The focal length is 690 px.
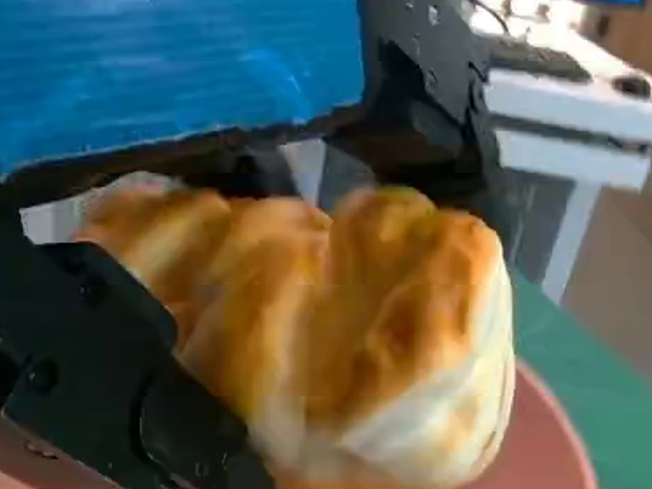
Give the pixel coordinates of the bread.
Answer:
[334, 334]

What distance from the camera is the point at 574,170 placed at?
1048mm

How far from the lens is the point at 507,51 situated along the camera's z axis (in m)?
1.123

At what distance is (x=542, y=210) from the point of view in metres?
1.262

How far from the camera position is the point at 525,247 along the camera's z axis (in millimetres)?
1308

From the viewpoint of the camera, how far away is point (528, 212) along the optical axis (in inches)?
50.61

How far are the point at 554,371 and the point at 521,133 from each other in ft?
2.301

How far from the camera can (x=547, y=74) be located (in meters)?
1.086

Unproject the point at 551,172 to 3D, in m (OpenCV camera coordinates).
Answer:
(0.355, -0.114, 1.056)

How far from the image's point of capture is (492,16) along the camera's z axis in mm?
1363

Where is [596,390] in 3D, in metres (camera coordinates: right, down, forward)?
(0.158, 0.085, 0.390)

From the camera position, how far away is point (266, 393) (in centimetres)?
12.3
